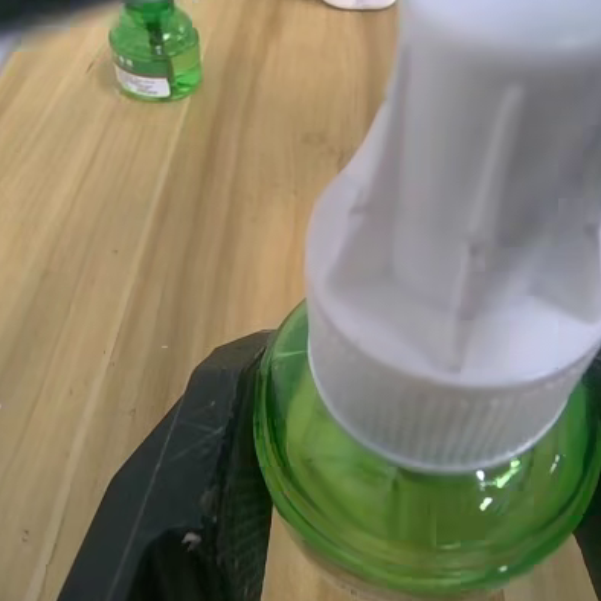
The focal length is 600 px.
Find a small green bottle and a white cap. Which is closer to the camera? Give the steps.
Small green bottle: at (154, 40), depth: about 28.8 cm
White cap: at (462, 337), depth: about 5.5 cm
Comparison: 5.5 < 28.8
Closer to the camera: white cap
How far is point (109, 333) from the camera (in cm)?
22.5
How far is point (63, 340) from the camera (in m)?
0.221
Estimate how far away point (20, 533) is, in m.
0.177
